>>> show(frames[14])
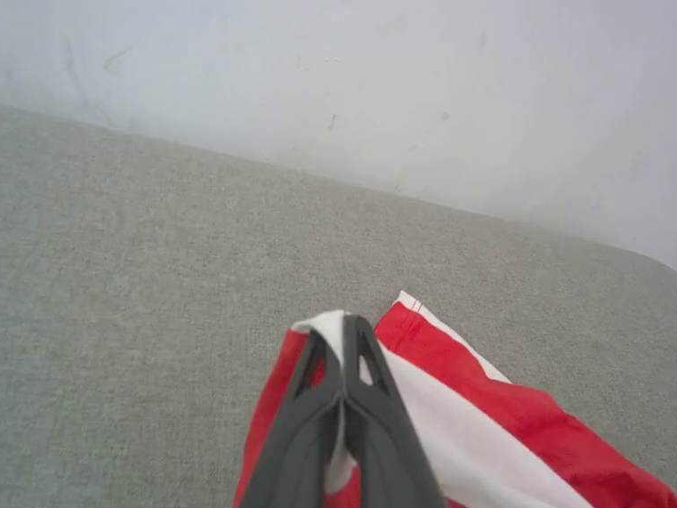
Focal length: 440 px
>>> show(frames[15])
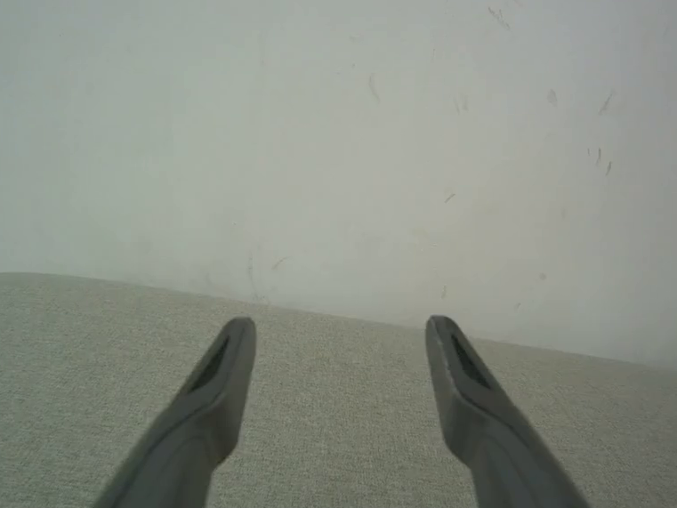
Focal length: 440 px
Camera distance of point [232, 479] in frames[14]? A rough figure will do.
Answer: 198 mm
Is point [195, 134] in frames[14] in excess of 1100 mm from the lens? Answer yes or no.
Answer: no
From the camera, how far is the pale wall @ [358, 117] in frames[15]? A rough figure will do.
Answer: 515 mm
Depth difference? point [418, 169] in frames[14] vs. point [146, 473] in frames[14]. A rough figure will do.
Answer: 386 mm
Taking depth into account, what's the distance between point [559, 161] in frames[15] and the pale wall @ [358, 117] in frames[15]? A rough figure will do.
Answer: 246 mm
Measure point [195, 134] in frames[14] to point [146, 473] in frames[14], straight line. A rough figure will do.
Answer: 402 mm
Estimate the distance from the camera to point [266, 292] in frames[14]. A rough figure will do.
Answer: 280 mm
